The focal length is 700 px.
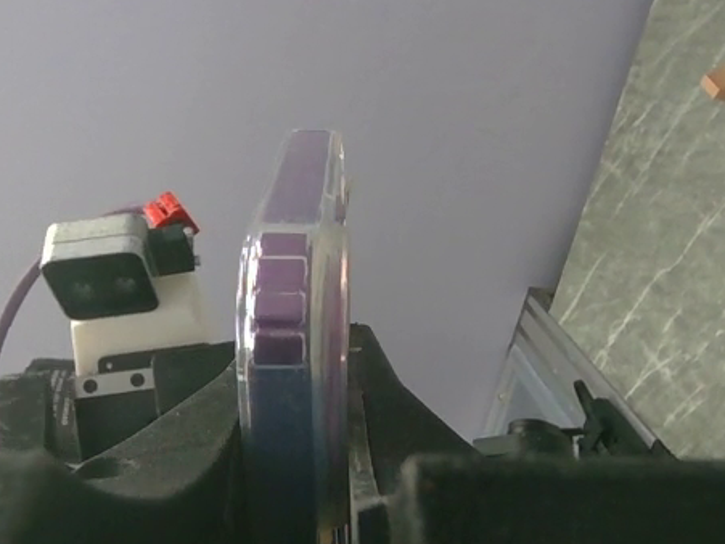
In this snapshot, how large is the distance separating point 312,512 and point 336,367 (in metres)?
0.018

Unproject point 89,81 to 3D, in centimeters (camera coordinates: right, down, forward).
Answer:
(-26.7, -18.6, 66.5)

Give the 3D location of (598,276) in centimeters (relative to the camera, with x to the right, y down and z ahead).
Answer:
(23.6, 0.4, 70.5)

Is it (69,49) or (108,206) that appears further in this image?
(108,206)

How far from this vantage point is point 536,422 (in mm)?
572

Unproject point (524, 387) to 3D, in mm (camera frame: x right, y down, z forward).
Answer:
(187, 132, 817)

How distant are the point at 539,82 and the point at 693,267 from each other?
0.264 meters

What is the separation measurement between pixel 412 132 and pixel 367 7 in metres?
0.135

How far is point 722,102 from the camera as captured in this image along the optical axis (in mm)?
562

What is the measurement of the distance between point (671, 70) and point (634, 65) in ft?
0.209

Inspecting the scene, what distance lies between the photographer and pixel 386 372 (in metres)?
0.110

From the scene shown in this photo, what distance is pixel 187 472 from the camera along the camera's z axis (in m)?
0.071

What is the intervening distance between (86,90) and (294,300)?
0.666 meters

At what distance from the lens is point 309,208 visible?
0.095 m

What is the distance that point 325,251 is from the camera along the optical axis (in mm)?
89

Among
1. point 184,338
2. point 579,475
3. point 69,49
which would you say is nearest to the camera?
point 579,475

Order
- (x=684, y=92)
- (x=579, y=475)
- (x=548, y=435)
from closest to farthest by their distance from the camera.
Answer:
(x=579, y=475), (x=548, y=435), (x=684, y=92)

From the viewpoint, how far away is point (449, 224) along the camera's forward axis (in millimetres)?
782

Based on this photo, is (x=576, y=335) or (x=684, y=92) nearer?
(x=684, y=92)

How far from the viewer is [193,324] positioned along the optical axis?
302 millimetres

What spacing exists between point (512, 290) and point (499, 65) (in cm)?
26.2

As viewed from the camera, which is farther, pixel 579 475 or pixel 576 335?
pixel 576 335

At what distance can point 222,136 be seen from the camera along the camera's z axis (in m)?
0.706
